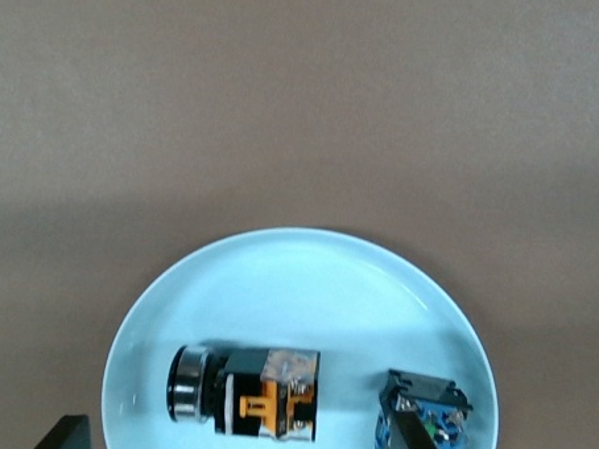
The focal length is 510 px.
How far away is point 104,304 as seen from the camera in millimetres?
251

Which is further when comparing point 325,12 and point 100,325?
point 100,325

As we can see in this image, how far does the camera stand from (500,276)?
240 millimetres

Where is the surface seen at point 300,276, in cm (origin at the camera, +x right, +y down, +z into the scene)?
(0.0, 2.4, 23.9)

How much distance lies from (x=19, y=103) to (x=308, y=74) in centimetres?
13.9

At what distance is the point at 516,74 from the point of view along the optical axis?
227mm

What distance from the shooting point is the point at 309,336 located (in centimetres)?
24.5

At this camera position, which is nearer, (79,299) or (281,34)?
(281,34)

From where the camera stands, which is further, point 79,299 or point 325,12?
point 79,299

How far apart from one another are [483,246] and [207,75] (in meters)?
0.149

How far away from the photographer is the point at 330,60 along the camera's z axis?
0.754 feet

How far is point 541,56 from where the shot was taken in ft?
0.741

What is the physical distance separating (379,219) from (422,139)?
0.041 m

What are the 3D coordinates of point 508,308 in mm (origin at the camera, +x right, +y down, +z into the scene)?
(97, 39, 242)

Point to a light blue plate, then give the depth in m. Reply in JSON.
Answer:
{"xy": [285, 279], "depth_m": 0.240}

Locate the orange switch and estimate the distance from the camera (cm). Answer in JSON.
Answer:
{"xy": [247, 392], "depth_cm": 21.5}

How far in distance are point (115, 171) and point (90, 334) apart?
84mm

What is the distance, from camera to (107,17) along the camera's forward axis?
23.1 cm

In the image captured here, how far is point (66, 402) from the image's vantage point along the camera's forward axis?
25.9 centimetres
